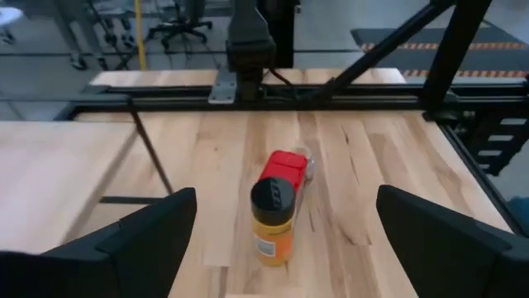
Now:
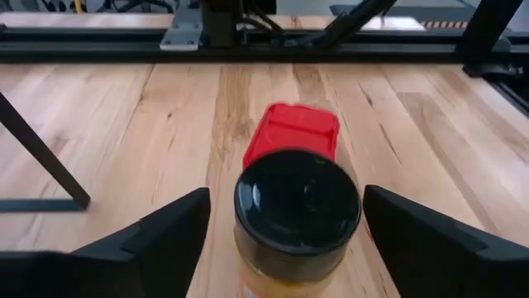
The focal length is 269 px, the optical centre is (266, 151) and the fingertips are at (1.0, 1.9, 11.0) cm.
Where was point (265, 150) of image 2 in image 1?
[268, 176]
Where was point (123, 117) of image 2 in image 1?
[188, 150]
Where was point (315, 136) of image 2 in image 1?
[293, 170]
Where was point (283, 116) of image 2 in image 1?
[279, 158]
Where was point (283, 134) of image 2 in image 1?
[278, 168]
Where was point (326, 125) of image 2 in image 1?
[300, 163]
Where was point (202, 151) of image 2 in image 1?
[236, 172]
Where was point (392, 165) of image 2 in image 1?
[352, 185]
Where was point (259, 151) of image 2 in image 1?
[265, 176]
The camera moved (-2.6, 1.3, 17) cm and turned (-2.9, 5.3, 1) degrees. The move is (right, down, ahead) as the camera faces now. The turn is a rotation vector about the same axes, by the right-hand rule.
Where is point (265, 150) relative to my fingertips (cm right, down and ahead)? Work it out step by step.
Same point in image 1: (268, 176)
Lens distortion: small
Corrected for the turn = (268, 176) rotated by (2.9, -5.3, -1) degrees = (243, 163)
Shift in x = 243 - 265 = -22 px
Pixels from centre = 243 - 266 = -23 px
Depth = (focal length · move right - pixels from centre · move ahead) / shift = (269 · (-2.6) - (-23) · 17) / (-22) = (-699.4 - (-391)) / (-22) = -308.4 / (-22) = 14.0 cm
Right of the camera = (x - centre x) · depth / focal length = (265 - 266) · 14.0 / 269 = -0.1 cm
Down from the camera = (y - centre y) · depth / focal length = (150 - 151) · 14.0 / 269 = -0.1 cm
Offset = (right, down, depth) - fingertips = (-0.1, -0.1, 14.0) - (1.0, 1.9, 11.0) = (-1.1, -2.0, 3.0) cm
Between the fingers? no
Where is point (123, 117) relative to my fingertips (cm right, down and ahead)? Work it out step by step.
Same point in image 1: (188, 150)
Lens distortion: small
Corrected for the turn = (188, 150) rotated by (2.9, -5.3, -1) degrees = (160, 138)
Shift in x = 160 - 123 = 37 px
Pixels from centre = 160 - 266 = -106 px
Depth = (focal length · move right - pixels from centre · move ahead) / shift = (269 · (-2.6) - (-106) · 17) / 37 = (-699.4 - (-1802)) / 37 = 1102.6 / 37 = 29.8 cm
Right of the camera = (x - centre x) · depth / focal length = (123 - 266) · 29.8 / 269 = -15.8 cm
Down from the camera = (y - centre y) · depth / focal length = (117 - 151) · 29.8 / 269 = -3.8 cm
Offset = (right, down, depth) - fingertips = (-15.8, -3.8, 29.8) - (1.0, 1.9, 11.0) = (-16.8, -5.7, 18.8) cm
Between the fingers? no
